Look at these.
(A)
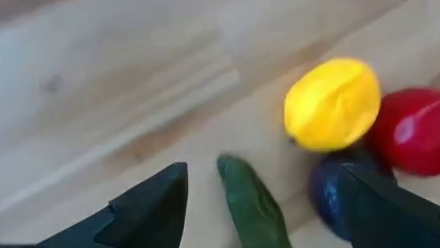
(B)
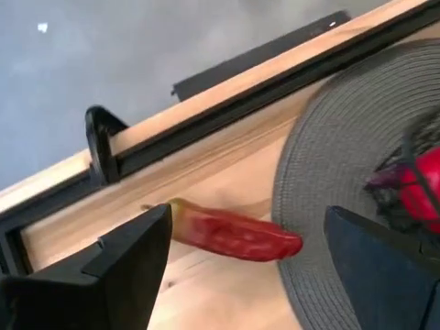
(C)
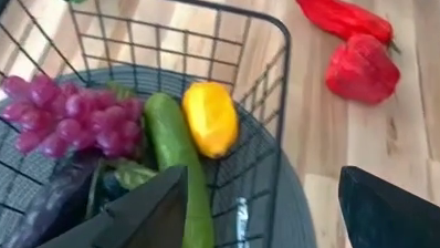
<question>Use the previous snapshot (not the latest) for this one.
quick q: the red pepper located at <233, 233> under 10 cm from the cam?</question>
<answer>Nope.</answer>
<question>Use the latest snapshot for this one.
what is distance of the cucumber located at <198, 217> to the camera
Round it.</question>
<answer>30 cm.</answer>
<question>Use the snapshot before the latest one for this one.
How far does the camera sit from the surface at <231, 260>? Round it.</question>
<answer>28 cm.</answer>
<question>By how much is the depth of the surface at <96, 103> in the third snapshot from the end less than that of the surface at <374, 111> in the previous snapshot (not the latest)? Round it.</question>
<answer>9 cm.</answer>
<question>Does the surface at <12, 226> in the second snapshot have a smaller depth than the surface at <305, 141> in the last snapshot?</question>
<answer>Yep.</answer>
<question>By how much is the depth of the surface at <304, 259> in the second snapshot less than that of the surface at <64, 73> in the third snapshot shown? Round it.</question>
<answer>11 cm.</answer>
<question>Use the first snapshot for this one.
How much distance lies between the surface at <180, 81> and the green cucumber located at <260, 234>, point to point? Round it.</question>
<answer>11 cm.</answer>
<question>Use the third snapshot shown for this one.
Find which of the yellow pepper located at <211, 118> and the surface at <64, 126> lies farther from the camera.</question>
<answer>The yellow pepper located at <211, 118>.</answer>
